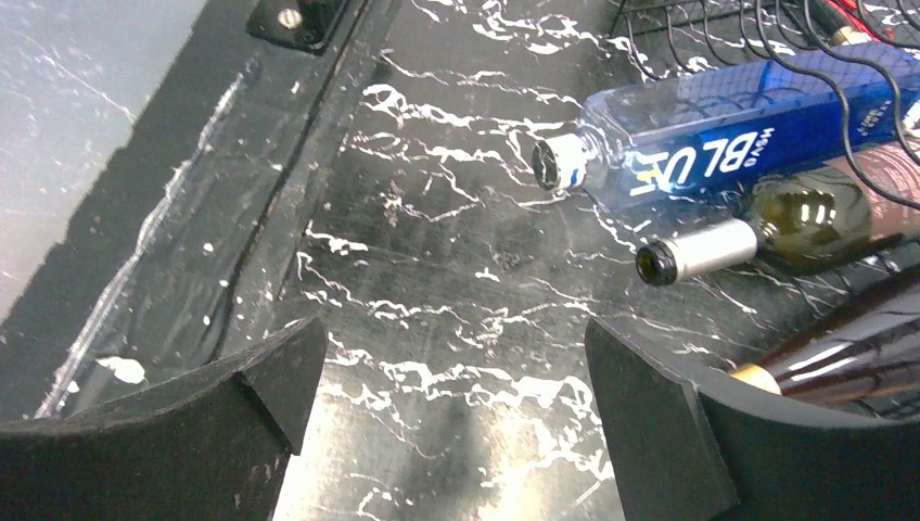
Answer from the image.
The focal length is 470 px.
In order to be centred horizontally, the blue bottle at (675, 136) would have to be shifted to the left.
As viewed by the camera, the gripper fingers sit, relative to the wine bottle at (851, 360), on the left.
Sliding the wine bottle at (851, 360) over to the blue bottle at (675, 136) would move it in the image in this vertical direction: up.
